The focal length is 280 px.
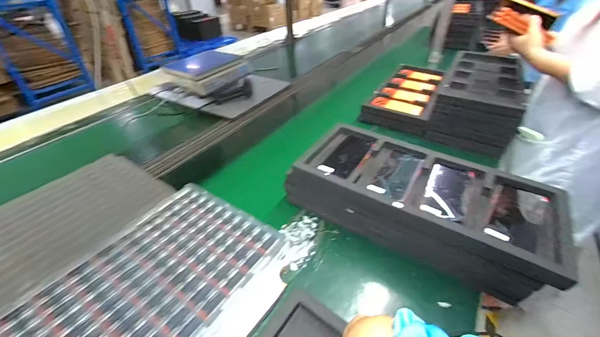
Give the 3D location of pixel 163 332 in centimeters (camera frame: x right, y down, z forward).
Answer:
(-20.4, 24.6, 41.4)

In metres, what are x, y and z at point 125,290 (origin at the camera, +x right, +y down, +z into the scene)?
(-0.297, 0.208, 0.471)

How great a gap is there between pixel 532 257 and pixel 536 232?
0.077 meters

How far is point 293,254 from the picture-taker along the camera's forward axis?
0.568 metres

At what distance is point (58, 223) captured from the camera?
2.013 ft

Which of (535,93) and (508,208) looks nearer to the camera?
(508,208)

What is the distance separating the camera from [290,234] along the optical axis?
1.992 feet

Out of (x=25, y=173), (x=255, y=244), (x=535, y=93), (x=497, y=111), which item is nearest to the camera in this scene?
(x=255, y=244)

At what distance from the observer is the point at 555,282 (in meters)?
0.399

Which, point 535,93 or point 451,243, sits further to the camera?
point 535,93

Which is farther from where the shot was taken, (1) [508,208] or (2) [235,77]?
(2) [235,77]

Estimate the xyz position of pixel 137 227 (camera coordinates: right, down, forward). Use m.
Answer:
(-0.350, 0.127, 0.595)

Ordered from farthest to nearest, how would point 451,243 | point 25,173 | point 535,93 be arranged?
point 25,173 > point 535,93 > point 451,243

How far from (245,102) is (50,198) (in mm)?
706

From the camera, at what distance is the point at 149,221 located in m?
0.598

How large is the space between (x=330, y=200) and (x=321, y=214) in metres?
0.063

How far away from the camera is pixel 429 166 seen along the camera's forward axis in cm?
60.2

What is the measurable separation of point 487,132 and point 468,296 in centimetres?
53.3

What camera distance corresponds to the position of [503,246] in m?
0.432

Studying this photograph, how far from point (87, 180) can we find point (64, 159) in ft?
2.134

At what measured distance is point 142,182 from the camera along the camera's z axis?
0.692 metres

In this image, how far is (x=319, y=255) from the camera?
22.47 inches

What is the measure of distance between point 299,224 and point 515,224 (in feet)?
1.329
